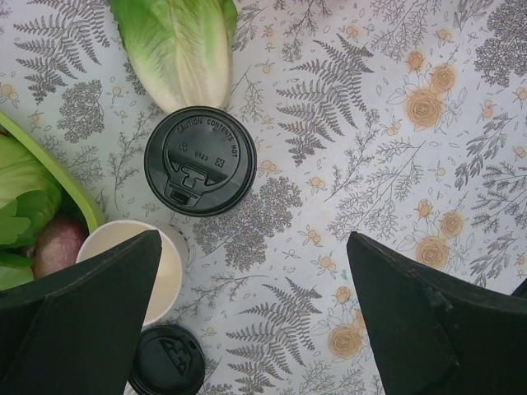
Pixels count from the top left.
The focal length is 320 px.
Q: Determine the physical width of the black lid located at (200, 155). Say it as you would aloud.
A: eighty-six millimetres
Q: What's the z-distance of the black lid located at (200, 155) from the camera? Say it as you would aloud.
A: two hundred fifty-two millimetres
